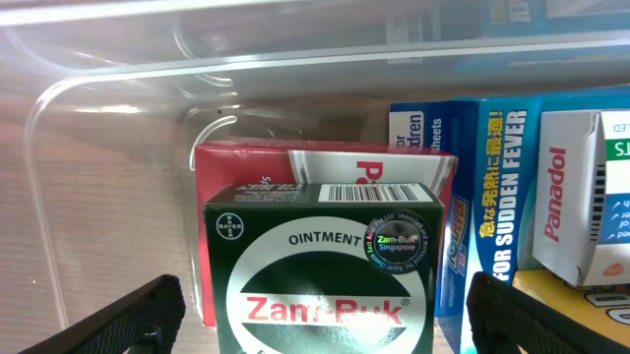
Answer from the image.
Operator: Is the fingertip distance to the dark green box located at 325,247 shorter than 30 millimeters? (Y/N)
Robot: Y
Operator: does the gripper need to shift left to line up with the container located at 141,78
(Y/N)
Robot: Y
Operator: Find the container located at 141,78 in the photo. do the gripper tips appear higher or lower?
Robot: lower
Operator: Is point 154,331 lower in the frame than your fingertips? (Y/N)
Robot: Y
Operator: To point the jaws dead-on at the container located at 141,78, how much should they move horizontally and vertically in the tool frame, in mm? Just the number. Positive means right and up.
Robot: -76, 50
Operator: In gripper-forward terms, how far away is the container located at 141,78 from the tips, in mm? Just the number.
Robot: 73
